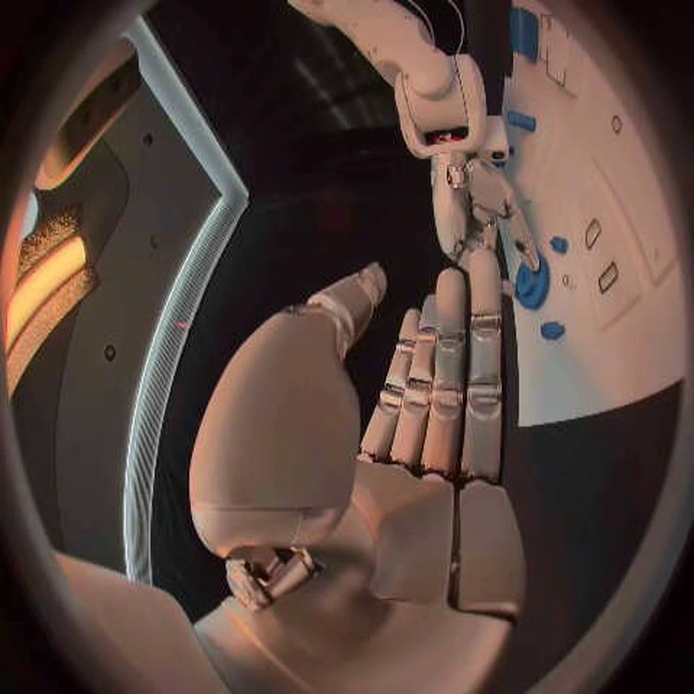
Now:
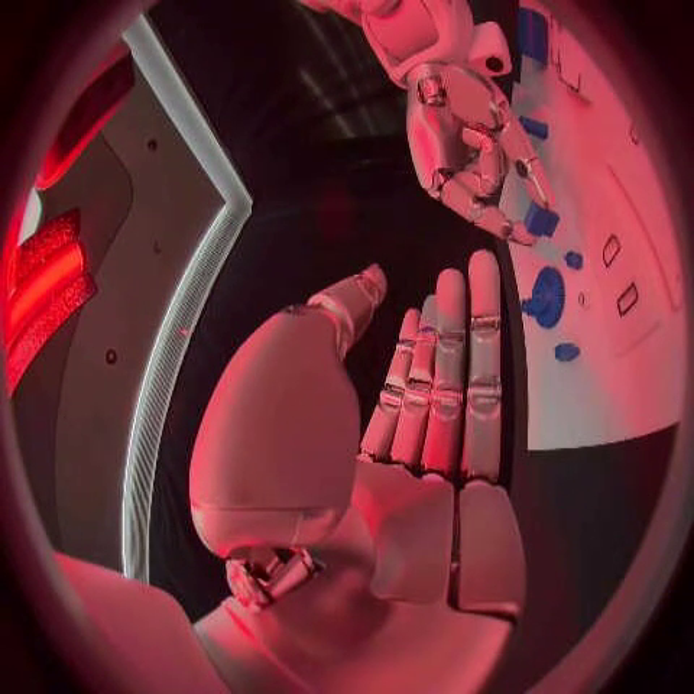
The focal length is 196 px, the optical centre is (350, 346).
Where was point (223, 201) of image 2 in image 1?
[219, 194]
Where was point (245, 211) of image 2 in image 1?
[241, 204]
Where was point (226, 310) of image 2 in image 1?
[224, 302]
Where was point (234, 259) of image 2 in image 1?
[232, 252]
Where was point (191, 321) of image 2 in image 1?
[189, 314]
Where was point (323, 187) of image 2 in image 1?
[319, 179]
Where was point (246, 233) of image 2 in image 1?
[243, 226]
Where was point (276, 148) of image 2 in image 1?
[273, 140]
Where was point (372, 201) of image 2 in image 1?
[368, 193]
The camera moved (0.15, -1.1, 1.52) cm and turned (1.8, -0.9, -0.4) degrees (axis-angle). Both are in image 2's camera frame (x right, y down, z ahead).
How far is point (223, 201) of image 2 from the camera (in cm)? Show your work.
In image 1: (219, 194)
Lens distortion: too large to triangulate
Depth by eye ≈ 138.3 cm
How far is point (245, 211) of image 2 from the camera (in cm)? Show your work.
In image 1: (241, 204)
Lens distortion: too large to triangulate
Depth by eye ≈ 145.8 cm
